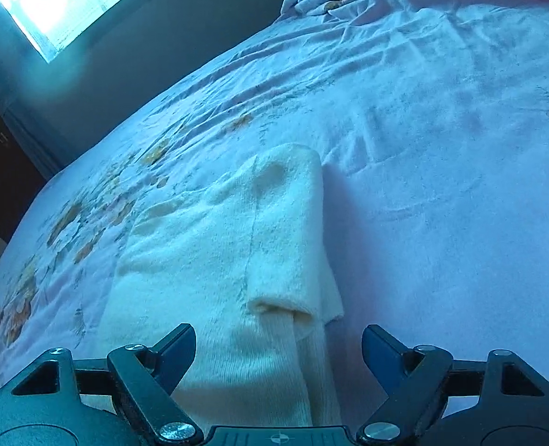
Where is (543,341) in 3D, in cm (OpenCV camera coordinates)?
(11.8, 5.0, 11.2)

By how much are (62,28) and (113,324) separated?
7.049ft

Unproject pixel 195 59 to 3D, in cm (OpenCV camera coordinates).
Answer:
(-40.7, -84.7, 162.9)

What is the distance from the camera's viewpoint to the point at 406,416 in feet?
0.191

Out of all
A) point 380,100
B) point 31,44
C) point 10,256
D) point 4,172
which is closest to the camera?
point 380,100

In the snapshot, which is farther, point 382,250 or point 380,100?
point 380,100

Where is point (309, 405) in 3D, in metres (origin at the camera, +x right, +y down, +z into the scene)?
(0.016, 0.083, 0.144)

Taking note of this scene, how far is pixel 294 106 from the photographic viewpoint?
388 millimetres

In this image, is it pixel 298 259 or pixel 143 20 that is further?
pixel 143 20

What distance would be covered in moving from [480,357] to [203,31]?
1.822 metres

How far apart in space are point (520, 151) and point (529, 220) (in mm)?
63

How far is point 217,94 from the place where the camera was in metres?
0.624

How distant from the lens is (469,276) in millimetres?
154

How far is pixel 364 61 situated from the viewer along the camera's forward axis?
388 millimetres

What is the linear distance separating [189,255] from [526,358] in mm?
229

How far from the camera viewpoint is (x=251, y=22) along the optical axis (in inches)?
61.00

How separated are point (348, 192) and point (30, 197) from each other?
241.8cm

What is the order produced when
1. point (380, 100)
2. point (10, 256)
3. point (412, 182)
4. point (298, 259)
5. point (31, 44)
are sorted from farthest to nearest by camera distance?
point (31, 44), point (10, 256), point (380, 100), point (412, 182), point (298, 259)

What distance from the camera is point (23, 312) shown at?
17.77 inches

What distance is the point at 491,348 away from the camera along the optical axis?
0.125 meters

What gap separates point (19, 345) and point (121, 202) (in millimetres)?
272

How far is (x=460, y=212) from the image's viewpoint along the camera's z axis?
7.23 inches
